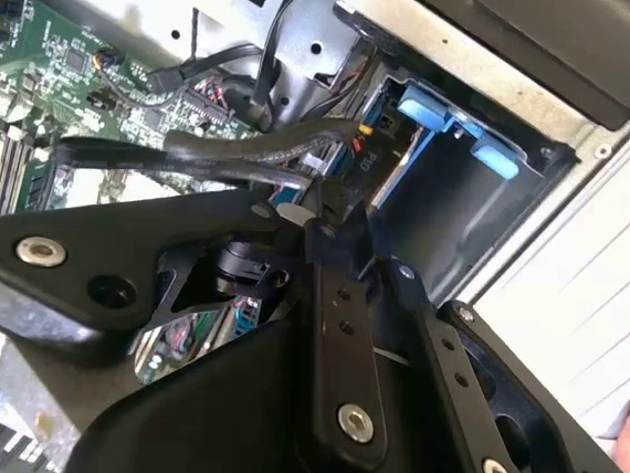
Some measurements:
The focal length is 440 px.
Taking depth into account, what's the distance between the surface at (245, 264) and the surface at (486, 51) in m? A rough figure will do. Number only.
0.09
Which of the surface at (268, 4) and the surface at (486, 51) is the camera farther from?
surface at (268, 4)
Quick one: depth of the surface at (245, 264) in m? A rough figure will do. Number only.
0.10
Quick check: how far is the surface at (72, 471) from the surface at (268, 4) in m? A rough figure will do. Number only.
0.19
How far away does the surface at (332, 293) sit from the point where this was shot in m? A rough figure will do. Number only.
0.09
How much depth separates the surface at (72, 471) from the surface at (571, 244) in m? A rough figure will do. Number only.
0.28
Is the surface at (33, 116) less than 0.2 m out from the lens? True or false?
False.
